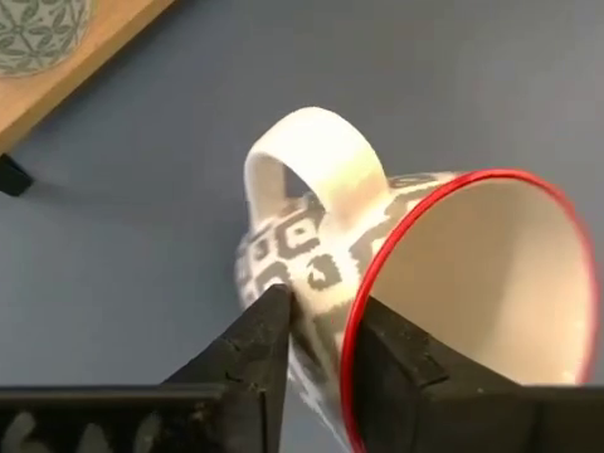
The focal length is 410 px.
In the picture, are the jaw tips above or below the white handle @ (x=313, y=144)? below
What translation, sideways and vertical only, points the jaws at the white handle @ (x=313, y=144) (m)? 0.002 to the left, 0.043 up
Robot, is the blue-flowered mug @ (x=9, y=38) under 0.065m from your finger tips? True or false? false
